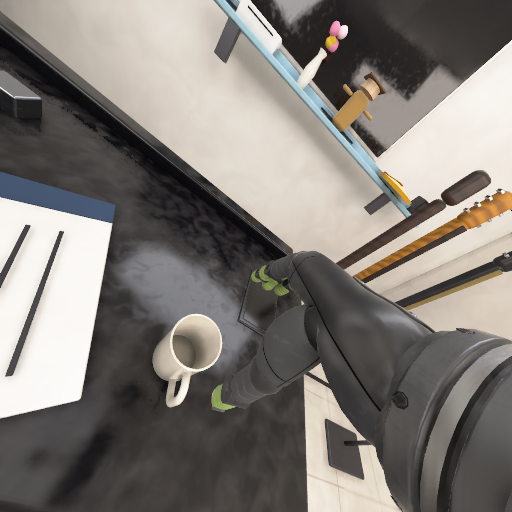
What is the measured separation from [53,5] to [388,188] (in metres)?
2.997

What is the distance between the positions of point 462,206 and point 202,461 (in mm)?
2673

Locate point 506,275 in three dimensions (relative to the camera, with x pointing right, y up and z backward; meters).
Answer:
(2.267, -0.176, -1.726)

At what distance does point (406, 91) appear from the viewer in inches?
52.76

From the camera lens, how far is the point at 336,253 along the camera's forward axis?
2351mm

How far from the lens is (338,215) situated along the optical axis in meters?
2.065

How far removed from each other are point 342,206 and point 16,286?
2207mm

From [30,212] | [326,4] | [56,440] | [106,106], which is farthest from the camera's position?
[326,4]

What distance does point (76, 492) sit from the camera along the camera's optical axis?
21.4cm

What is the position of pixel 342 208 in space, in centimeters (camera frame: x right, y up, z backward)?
(91.4, 50.2, -201.4)

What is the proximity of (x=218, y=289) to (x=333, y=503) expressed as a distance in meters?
1.618

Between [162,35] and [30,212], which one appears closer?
[30,212]

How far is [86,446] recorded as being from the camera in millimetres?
236

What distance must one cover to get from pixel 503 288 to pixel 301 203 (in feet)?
6.370

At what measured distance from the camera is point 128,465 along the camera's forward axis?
0.248m

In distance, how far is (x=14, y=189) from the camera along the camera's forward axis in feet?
1.102

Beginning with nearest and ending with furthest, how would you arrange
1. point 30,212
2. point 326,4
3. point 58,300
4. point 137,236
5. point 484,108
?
point 58,300
point 30,212
point 137,236
point 326,4
point 484,108

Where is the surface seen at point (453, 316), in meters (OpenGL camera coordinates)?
(1.917, -0.587, -1.851)

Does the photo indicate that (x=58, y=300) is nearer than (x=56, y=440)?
No

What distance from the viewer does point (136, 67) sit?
5.253ft

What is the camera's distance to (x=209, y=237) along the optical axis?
606mm

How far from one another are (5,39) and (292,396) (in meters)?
1.193

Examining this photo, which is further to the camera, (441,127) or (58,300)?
(441,127)
